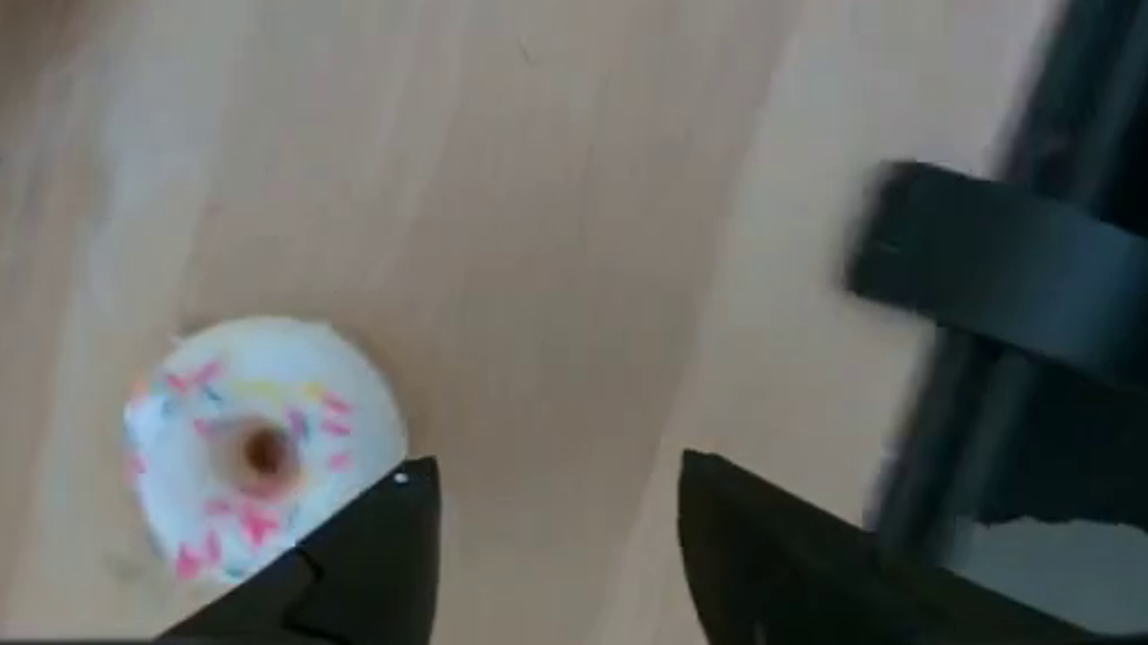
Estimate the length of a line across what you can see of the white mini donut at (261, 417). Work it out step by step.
Actual span ~ 5.3 cm
Opposite edges: (145, 510), (363, 354)
Span in pixels = sqrt((363 - 145)**2 + (510 - 354)**2) = 268 px
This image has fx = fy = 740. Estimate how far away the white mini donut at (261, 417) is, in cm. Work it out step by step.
Depth = focal length * actual span / span in pixels = 740 * 5.3 / 268 = 14.6 cm
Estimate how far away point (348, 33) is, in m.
0.142
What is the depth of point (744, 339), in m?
0.154
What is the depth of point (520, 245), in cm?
15.0
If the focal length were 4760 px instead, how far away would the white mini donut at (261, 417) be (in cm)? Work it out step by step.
Depth = focal length * actual span / span in pixels = 4760 * 5.3 / 268 = 94.1 cm
